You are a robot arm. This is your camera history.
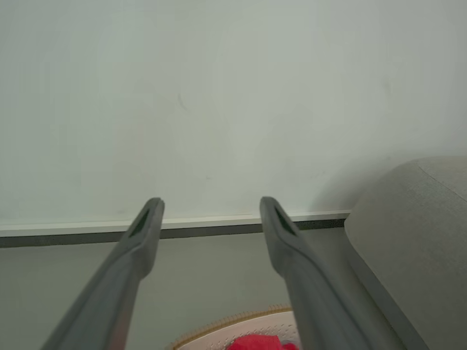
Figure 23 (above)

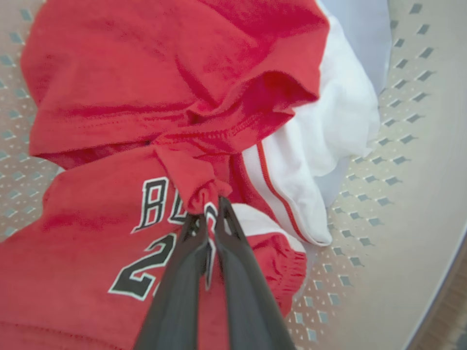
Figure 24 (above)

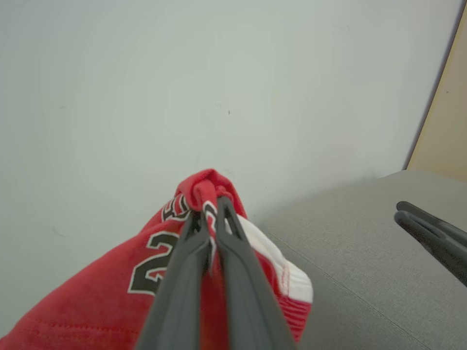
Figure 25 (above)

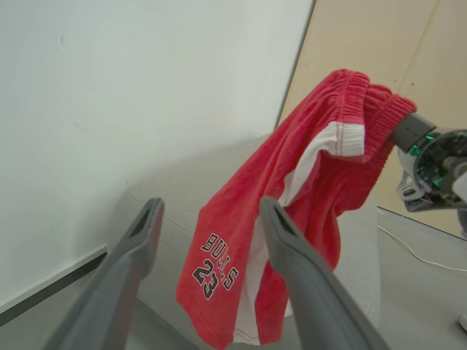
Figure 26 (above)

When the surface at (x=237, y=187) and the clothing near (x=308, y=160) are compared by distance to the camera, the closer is the clothing near (x=308, y=160).
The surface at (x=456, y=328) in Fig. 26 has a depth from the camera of 80.8 cm.
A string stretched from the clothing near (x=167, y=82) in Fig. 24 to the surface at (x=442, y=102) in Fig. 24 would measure 15.1 cm.
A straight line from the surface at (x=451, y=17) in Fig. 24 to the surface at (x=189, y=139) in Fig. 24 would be 14.9 cm long.
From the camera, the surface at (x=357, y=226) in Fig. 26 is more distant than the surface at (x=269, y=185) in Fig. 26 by 41.5 cm.
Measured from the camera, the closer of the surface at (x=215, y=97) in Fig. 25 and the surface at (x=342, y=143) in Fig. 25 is the surface at (x=215, y=97) in Fig. 25.
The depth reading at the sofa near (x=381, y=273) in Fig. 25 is 48.8 cm.
